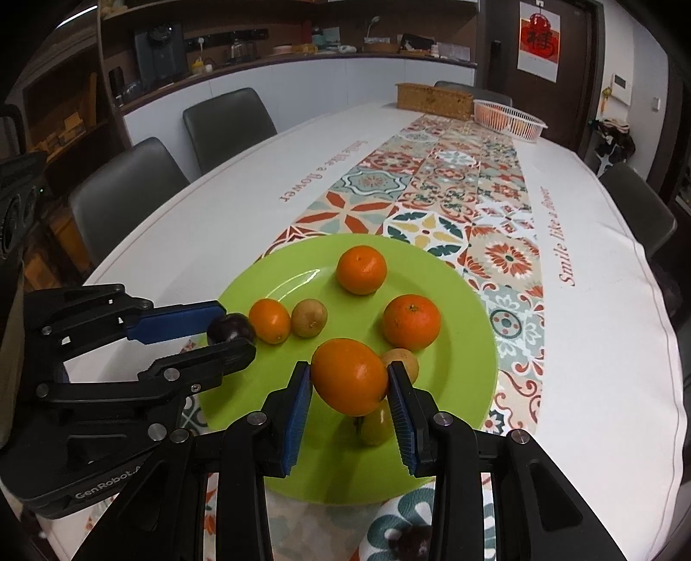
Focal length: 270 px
[request] closer to camera: the orange located at column 349, row 375 or the point at column 272, row 417?
[reply] point at column 272, row 417
[request] How far apart are the point at column 272, row 417 and the orange located at column 349, row 375 in real space, point to point, in centimeters?
[reply] 4
[request] If you measured straight from the point at column 378, row 121 to the point at column 333, row 196 with a ruler, what would you get, in centimeters?
[reply] 47
[request] Tell me the distance from the camera to the point at column 333, row 196. (Unit: centimeters)
[reply] 34
[request] Which one is closer up, the point at column 541, row 146 or the point at column 139, row 308?
[reply] point at column 139, row 308
[request] Please report the distance between the lens and the point at column 465, row 347. (Unit: centimeters)
[reply] 18
[request] What depth would a depth sensor at the camera report for the point at column 378, row 121, in centimeters?
[reply] 63
